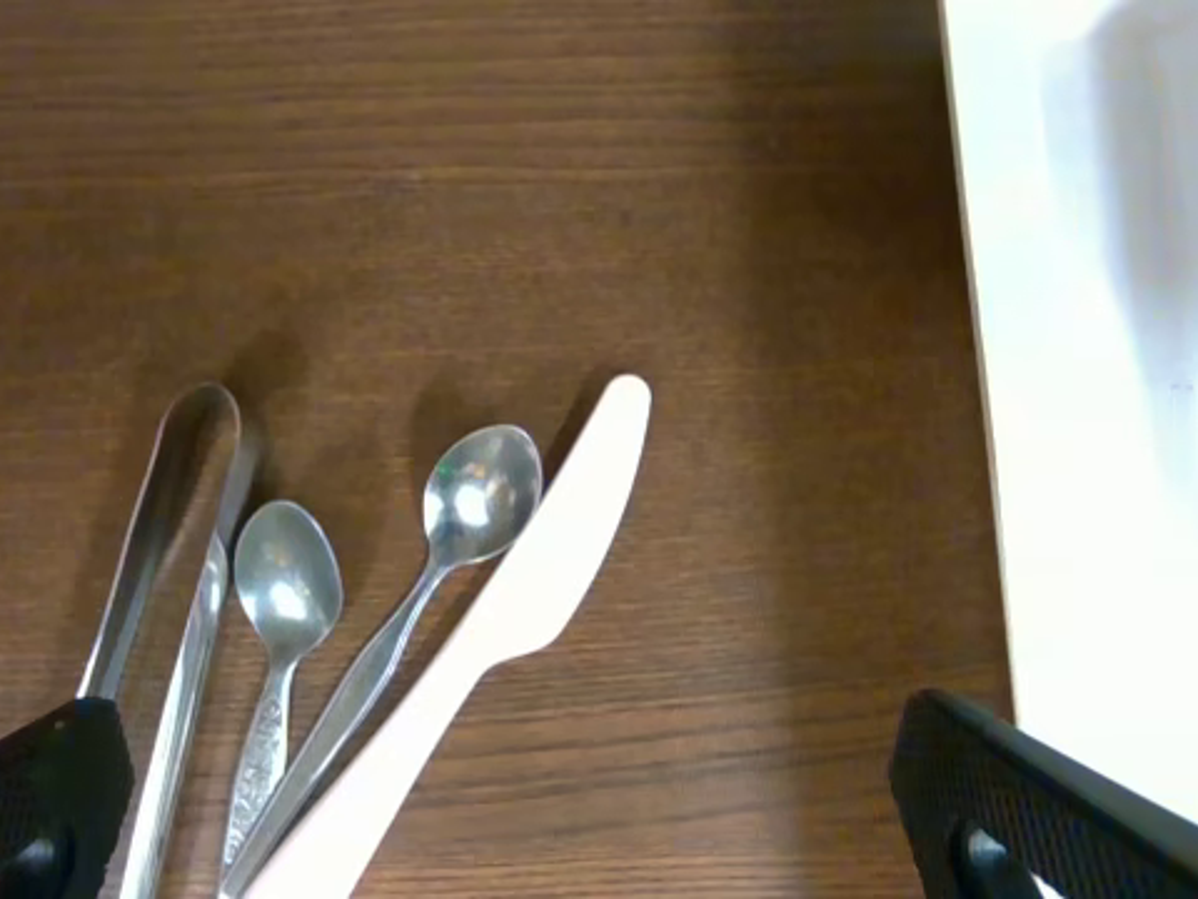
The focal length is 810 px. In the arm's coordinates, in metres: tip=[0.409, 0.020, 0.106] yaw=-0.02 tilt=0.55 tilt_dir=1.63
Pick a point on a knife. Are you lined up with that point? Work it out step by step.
Knife: pixel (527, 600)
Where the gripper would land: (530, 626)
Error right in the picture ≈ 0.000 m
Error up in the picture ≈ 0.006 m
Picture right, in the arm's axes = (cos(yaw), sin(yaw)) = (cos(-0.02), sin(-0.02)) = (1.000, -0.020)
Picture up, in the arm's axes = (-sin(yaw), cos(yaw)) = (0.020, 1.000)
Move = error right · picture right + error up · picture up = 0.000 · (1.000, -0.020) + 0.006 · (0.020, 1.000) = (0.000, 0.006) m
Target = tip + move = (0.409, 0.020) + (0.000, 0.006) = (0.409, 0.026) m
Length of the move = √(0.000² + 0.006²) = 0.006 m
Lined up (within 0.02 m)? 0.006 < 0.02, so yes
